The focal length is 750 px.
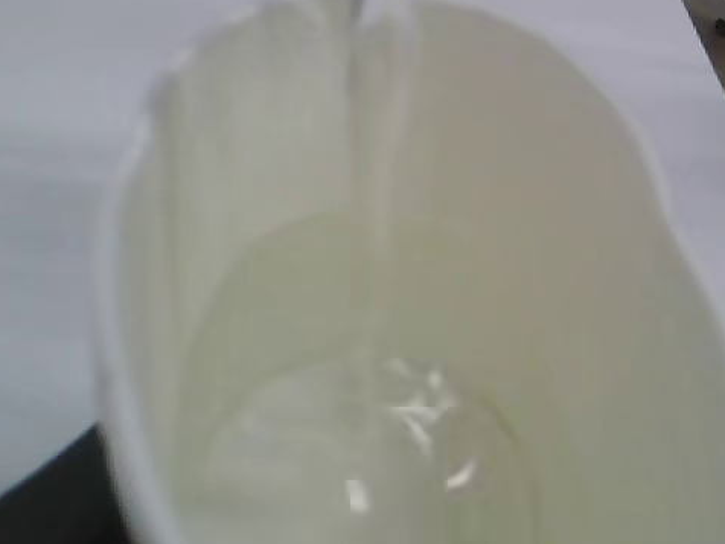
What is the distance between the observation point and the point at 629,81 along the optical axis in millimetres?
337

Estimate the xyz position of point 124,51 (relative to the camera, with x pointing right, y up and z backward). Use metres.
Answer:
(-0.103, 0.095, -0.317)

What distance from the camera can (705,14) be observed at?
5.788 ft

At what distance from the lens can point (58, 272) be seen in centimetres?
23.2

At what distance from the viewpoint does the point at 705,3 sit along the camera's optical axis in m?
1.751

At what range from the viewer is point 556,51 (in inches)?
13.05

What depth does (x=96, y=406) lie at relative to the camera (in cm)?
20.2

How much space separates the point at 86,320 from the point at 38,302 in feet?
0.053

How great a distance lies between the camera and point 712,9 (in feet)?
5.720

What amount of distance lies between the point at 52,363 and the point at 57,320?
0.58 inches

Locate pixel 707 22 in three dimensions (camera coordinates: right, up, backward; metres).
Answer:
(0.825, 0.598, -1.778)

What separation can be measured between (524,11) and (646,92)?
0.263ft

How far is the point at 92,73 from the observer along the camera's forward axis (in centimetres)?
30.4

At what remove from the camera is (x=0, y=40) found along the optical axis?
1.030ft

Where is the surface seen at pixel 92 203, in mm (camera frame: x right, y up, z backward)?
(-92, 23, -254)
